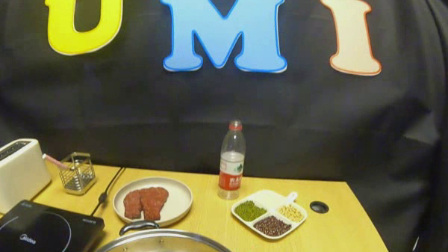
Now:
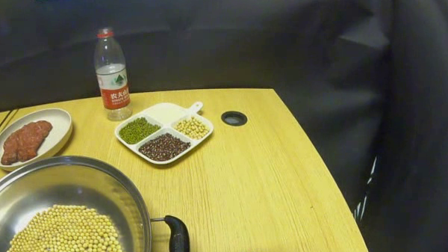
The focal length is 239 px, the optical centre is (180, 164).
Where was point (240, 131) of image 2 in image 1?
[324, 218]
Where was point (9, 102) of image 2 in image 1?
[120, 159]
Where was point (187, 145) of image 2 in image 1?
[288, 226]
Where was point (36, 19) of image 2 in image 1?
[162, 88]
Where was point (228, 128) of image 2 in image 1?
[315, 215]
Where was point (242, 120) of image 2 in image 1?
[324, 208]
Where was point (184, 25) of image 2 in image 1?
[288, 125]
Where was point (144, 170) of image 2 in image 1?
[257, 243]
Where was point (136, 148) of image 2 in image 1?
[251, 224]
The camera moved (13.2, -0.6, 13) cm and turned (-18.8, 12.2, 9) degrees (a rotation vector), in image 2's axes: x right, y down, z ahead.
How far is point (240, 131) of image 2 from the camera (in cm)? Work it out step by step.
Match in image 1: (324, 218)
Lens distortion: too large to triangulate
Depth ≈ 45.5 cm
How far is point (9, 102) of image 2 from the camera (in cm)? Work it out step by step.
Match in image 1: (120, 159)
Lens distortion: too large to triangulate
Depth ≈ 57.0 cm
